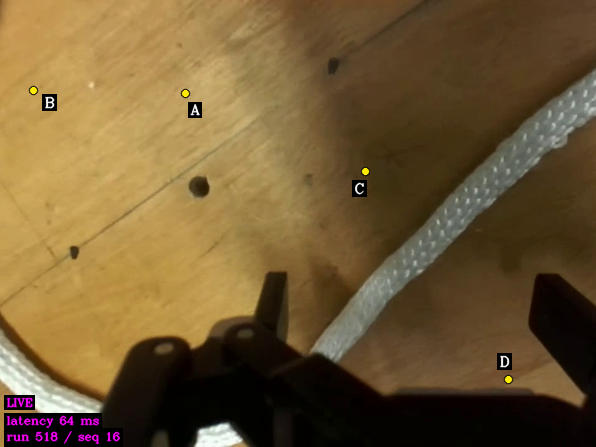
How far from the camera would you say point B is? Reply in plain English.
The distance between the lens and point B is 0.212 m.
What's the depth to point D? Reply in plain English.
Seen from the camera, point D lies at a depth of 0.191 m.
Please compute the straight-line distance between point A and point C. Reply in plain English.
The direct distance between point A and point C works out to 0.084 m.
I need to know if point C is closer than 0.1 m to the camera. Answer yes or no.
no
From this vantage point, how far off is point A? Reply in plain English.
Judging by eye, point A is 0.199 m from the camera.
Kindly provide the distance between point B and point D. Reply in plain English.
Point B and point D are 0.246 m apart.
